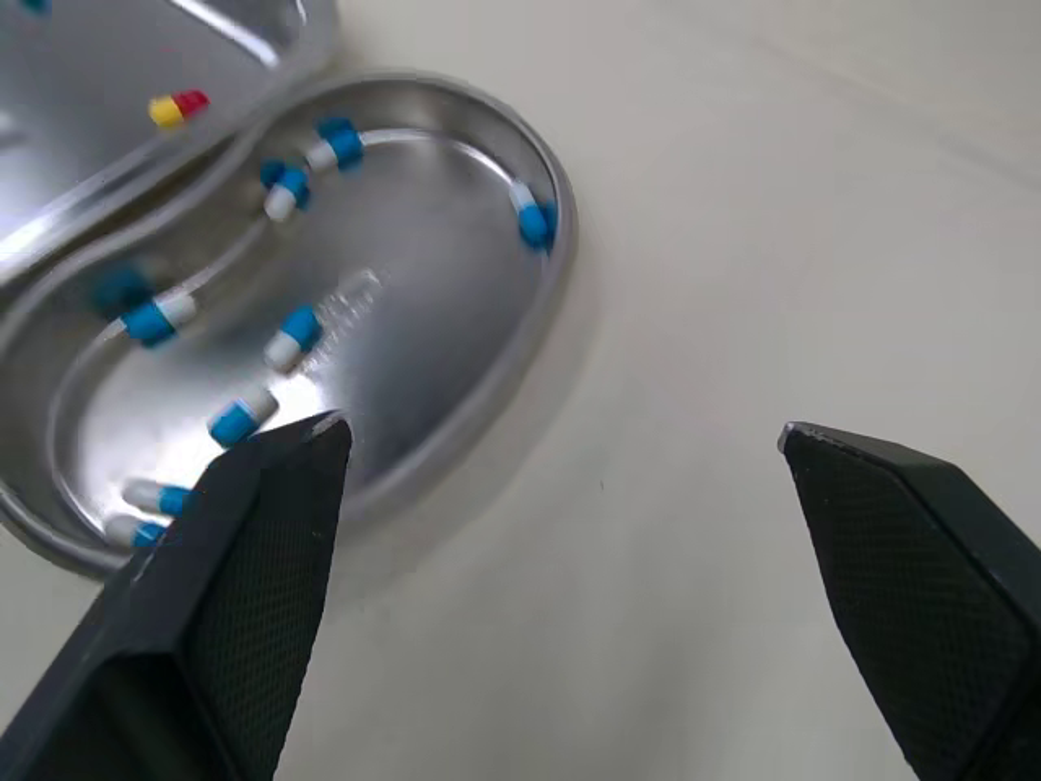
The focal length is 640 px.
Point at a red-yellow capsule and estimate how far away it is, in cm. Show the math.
Position in the image: (168, 109)
Edges: (150, 115), (208, 102)
Size in pixels = sqrt((208 - 150)^2 + (115 - 102)^2) = 59 px
Physical size ≈ 2.1 cm
Distance from the camera = focal length * physical size / size in pixels = 640 * 2.1 / 59 = 22.8 cm
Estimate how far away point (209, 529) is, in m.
0.062
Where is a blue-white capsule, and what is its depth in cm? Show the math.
Position in the image: (298, 334)
Edges: (269, 365), (314, 316)
Size in pixels = sqrt((314 - 269)^2 + (365 - 316)^2) = 67 px
Physical size ≈ 2.0 cm
Distance from the camera = focal length * physical size / size in pixels = 640 * 2.0 / 67 = 19.1 cm
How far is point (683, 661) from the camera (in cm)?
14.7
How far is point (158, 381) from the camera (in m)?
0.183
